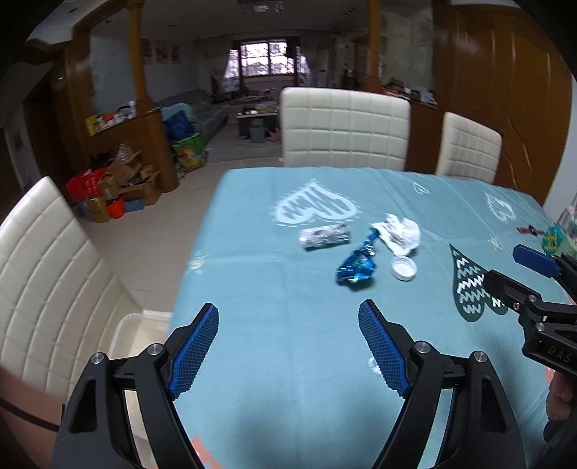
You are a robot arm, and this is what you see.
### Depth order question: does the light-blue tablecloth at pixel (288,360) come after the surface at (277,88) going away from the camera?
nope

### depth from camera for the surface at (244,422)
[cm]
17 cm

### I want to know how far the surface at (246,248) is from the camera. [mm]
339 mm

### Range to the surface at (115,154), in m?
1.56 m

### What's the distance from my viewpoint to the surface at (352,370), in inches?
8 in

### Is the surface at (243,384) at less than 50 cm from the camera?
yep

